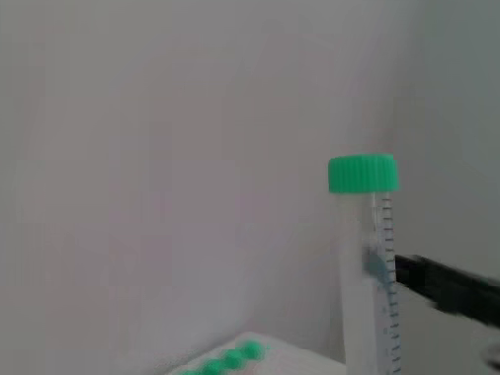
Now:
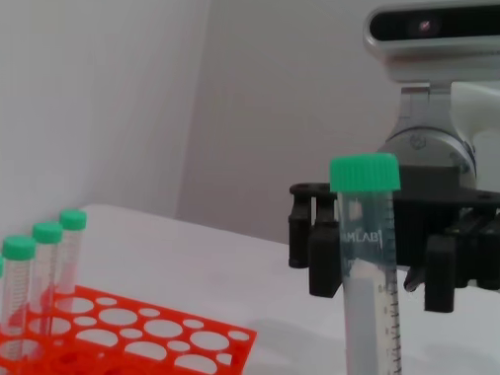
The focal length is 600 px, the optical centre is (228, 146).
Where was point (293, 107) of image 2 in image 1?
[455, 260]
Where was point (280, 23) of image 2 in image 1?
[443, 178]
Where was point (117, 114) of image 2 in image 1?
[285, 252]
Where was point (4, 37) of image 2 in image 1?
[211, 187]
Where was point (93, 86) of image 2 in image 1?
[270, 227]
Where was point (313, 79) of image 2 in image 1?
[476, 235]
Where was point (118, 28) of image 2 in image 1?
[295, 178]
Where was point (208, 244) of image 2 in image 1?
out of view
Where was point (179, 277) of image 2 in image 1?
out of view
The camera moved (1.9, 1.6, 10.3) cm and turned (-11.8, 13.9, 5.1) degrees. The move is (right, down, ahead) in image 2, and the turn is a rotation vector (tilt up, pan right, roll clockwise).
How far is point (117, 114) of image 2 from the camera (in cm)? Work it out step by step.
Match in image 1: (285, 252)
Lens distortion: small
With the camera's turn undone = (285, 252) rotated by (11.8, -13.9, -5.1) degrees = (142, 128)
Shift in x = 142 − 117 = 25 px
Pixels from centre = 142 − 228 = -86 px
Depth = (focal length × move right − pixels from centre × move ahead) / shift = (600 × 1.9 − (-86) × 10.3) / 25 = (1140 − (-885.8)) / 25 = 2025.8 / 25 = 81.0 cm
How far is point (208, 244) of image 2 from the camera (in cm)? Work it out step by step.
Match in image 1: out of view, so can't triangulate
Estimated depth ≈ 75.2 cm
